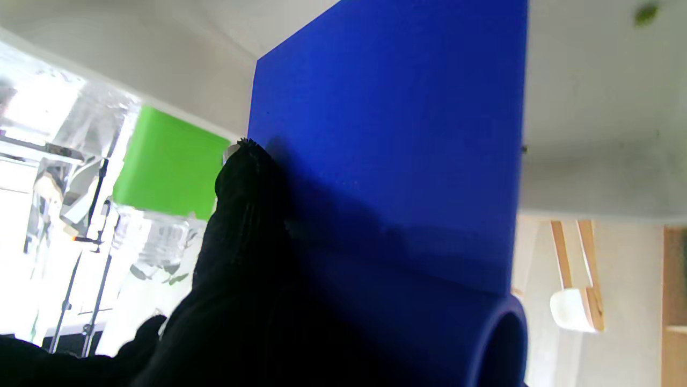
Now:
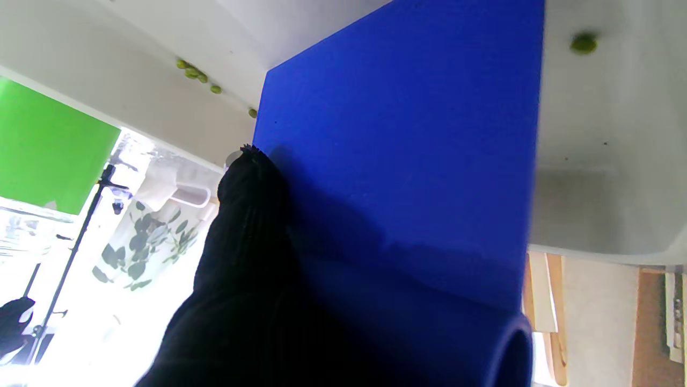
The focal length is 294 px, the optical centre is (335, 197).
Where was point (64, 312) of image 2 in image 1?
[109, 309]
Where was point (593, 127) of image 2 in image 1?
[648, 121]
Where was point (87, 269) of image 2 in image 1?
[125, 268]
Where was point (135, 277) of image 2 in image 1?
[172, 272]
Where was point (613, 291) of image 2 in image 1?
[641, 248]
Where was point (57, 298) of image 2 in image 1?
[100, 297]
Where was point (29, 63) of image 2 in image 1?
[197, 103]
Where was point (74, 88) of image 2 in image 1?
[226, 118]
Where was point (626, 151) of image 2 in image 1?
[672, 136]
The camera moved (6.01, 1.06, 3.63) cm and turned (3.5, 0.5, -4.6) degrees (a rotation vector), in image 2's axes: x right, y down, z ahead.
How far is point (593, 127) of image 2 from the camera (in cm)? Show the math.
Match in image 1: (648, 121)
Lens distortion: too large to triangulate
Depth ≈ 11.4 cm
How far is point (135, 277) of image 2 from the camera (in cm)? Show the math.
Match in image 1: (172, 272)
Lens distortion: small
Corrected for the turn = (172, 272) rotated by (-3.5, -0.5, 4.6) degrees = (160, 278)
Parallax in x = 160 - 135 = 25 px
Pixels from centre = 160 - 335 = -175 px
Depth = (focal length × move right - pixels from centre × move ahead) / parallax = (294 × 6.01 - (-175) × 3.63) / 25 = (1766.94 - (-635.25)) / 25 = 2402.19 / 25 = 96.1 cm
